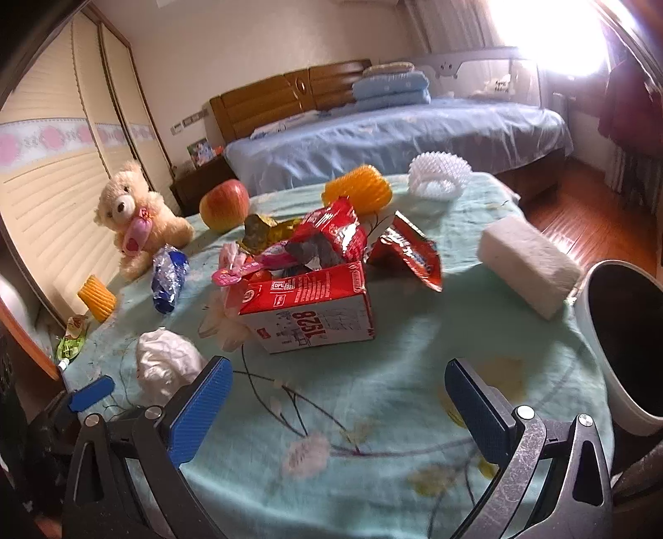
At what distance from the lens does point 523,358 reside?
126 mm

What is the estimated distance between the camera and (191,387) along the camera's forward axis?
0.257 feet

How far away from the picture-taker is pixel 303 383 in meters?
0.161

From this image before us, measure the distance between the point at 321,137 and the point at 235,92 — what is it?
6.872 feet

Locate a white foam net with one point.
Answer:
[439,176]

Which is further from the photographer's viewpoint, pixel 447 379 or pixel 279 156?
pixel 279 156

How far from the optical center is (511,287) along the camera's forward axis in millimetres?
151

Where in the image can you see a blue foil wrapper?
[168,278]

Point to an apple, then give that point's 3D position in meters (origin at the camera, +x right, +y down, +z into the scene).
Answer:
[224,205], at (-0.180, -0.125, 0.367)

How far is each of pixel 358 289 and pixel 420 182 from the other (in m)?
0.205

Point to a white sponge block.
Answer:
(526, 265)

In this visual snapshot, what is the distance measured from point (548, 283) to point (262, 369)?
0.207 metres

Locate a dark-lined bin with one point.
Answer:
[626,340]

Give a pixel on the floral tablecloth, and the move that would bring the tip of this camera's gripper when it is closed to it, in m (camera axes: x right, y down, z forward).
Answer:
(373,415), offset (0.020, 0.039, 0.004)

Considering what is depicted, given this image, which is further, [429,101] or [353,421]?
[429,101]

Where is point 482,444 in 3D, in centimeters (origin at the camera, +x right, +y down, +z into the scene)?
(5.1, 5.6, 6.6)

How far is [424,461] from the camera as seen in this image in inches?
4.10

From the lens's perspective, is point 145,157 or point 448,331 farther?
point 145,157

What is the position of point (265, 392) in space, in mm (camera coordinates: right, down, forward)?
(-49, 74, 161)

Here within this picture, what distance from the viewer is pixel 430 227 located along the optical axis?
0.259 metres

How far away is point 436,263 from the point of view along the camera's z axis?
189 mm

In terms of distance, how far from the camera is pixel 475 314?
165 mm

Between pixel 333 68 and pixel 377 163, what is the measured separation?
2.449 m
